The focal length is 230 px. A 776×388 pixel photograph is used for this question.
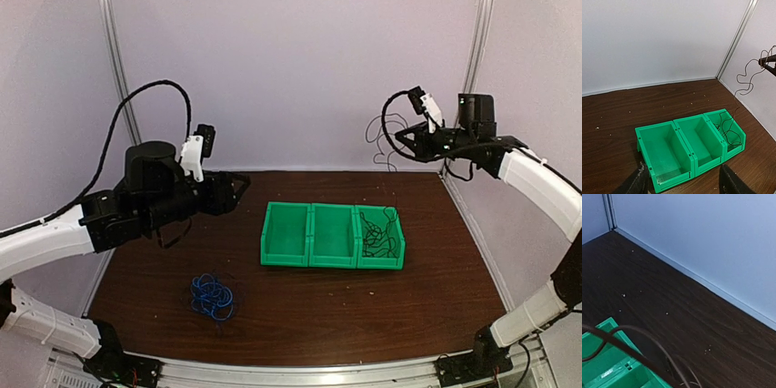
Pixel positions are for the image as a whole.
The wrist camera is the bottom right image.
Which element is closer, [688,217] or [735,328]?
[735,328]

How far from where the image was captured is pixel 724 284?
23.88 inches

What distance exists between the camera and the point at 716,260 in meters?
0.583

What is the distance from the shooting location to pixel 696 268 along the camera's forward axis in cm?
66.5

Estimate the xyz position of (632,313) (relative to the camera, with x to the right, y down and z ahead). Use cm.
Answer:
(-11.9, 5.6, 56.9)

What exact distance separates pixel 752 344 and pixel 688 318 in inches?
6.46

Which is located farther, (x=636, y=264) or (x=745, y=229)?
(x=636, y=264)

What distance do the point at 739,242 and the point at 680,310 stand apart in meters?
0.219

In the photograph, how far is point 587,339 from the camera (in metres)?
0.429

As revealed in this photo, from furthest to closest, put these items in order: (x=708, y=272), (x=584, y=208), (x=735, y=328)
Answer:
(x=584, y=208)
(x=708, y=272)
(x=735, y=328)

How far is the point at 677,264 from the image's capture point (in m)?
0.720

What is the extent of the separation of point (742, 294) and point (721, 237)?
0.518 feet

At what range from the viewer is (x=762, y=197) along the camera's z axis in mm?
394

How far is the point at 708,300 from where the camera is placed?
58.7cm

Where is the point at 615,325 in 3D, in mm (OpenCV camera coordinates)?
(-128, 69, 446)

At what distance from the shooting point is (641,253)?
75.2cm

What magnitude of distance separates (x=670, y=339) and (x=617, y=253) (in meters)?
0.395
